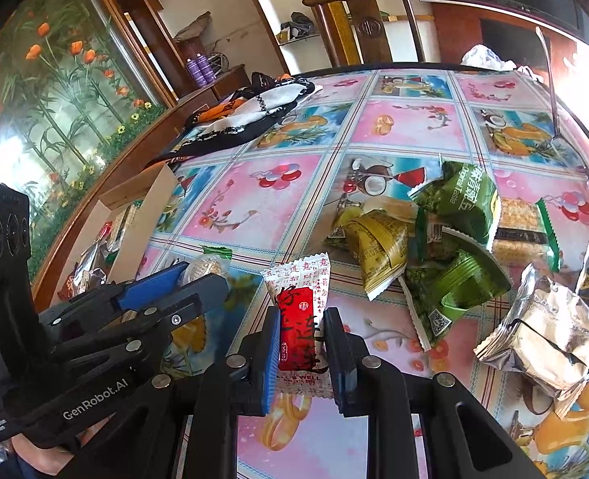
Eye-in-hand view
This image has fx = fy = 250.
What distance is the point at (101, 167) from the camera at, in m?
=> Somewhere near 0.878 m.
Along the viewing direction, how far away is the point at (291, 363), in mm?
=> Estimated at 102 mm.
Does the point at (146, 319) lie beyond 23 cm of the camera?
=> no
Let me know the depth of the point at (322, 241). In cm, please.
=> Somewhere near 18.2 cm.
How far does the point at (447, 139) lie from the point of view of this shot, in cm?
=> Maybe 20.8 cm.
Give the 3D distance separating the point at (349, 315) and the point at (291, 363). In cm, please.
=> approx 5.3 cm
